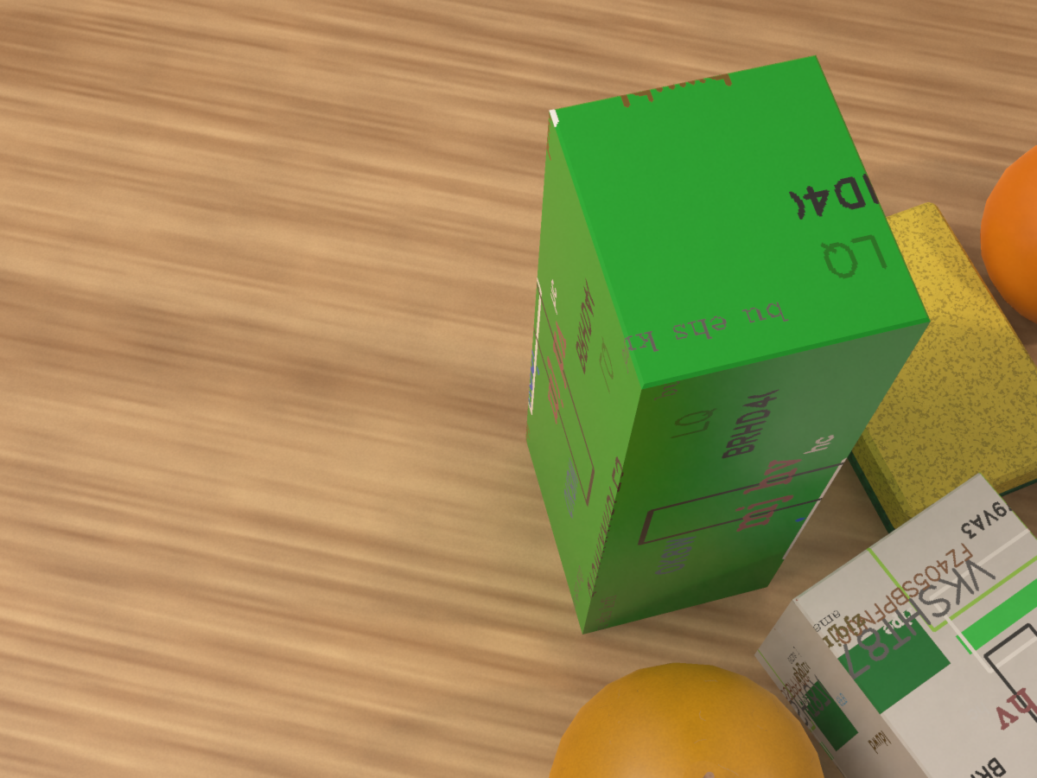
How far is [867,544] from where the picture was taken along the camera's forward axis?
1.666 ft

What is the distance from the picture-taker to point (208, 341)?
535 mm

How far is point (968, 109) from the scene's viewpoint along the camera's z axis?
0.587m

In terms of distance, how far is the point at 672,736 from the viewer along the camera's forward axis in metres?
0.403

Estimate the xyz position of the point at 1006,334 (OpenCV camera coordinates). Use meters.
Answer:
(0.175, -0.019, 0.516)

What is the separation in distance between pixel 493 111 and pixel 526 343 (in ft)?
0.346

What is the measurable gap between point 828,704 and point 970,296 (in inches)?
6.48

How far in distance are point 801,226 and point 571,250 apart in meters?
0.057

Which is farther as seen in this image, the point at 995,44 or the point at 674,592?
the point at 995,44

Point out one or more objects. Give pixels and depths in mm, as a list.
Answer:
- box (704,333): 314 mm

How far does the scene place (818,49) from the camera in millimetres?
598

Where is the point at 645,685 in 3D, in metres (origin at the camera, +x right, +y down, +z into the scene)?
(0.037, 0.086, 0.421)

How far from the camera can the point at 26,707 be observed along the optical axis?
1.566ft

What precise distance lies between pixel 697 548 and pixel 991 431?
0.134 metres

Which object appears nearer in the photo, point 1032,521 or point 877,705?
point 877,705

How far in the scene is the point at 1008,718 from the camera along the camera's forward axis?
16.34 inches

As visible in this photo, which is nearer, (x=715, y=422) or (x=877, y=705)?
(x=715, y=422)

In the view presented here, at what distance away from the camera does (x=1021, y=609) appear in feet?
1.407
